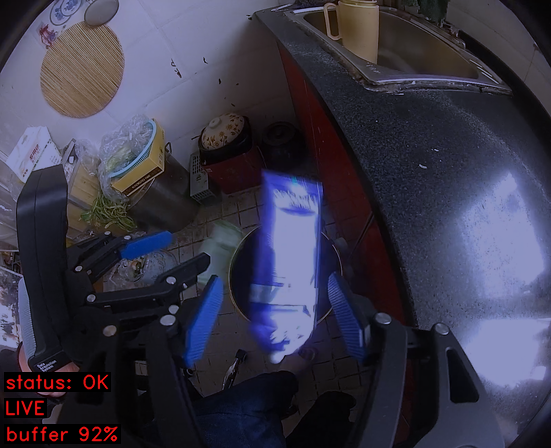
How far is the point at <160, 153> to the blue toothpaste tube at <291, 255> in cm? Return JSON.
{"result_cm": 84.4}

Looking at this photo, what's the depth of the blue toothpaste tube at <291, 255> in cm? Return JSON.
{"result_cm": 15.5}

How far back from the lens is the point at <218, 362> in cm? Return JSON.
{"result_cm": 83.1}

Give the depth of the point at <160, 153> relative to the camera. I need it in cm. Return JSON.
{"result_cm": 75.2}

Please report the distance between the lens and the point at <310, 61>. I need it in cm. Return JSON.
{"result_cm": 24.3}

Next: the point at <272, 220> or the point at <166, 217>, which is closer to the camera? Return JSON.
{"result": "point at <272, 220>"}

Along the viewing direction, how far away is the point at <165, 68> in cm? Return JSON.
{"result_cm": 59.0}

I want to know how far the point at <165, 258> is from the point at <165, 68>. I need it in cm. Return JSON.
{"result_cm": 90.1}

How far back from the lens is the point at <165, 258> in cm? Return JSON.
{"result_cm": 96.9}

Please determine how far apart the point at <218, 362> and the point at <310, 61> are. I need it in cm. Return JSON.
{"result_cm": 112.4}

